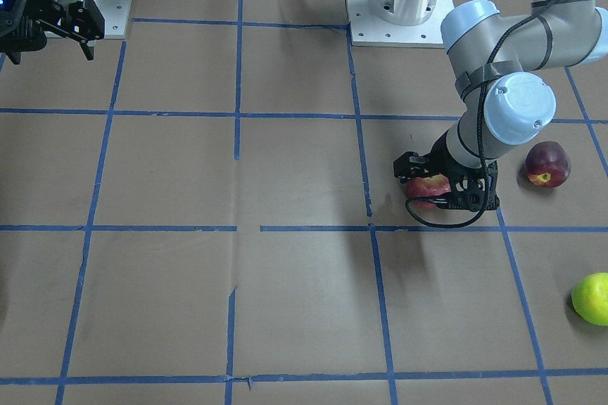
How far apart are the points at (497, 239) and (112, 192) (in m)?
0.687
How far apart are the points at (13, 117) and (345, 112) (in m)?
0.648
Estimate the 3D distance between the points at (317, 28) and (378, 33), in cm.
13.7
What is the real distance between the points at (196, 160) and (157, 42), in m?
0.308
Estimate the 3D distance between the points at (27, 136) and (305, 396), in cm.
68.0
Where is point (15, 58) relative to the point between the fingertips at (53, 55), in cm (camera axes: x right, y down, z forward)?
-4.3, 0.6, -1.2
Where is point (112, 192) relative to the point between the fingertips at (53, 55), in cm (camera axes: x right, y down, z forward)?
-0.4, 19.5, 24.4
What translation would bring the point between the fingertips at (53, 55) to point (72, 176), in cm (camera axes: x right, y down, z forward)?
-8.2, 16.8, 25.8
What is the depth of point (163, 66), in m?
1.029
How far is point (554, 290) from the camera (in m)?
0.828
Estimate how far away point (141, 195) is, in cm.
87.7
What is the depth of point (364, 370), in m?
0.748
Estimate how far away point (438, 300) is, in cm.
80.7
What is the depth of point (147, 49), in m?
1.040
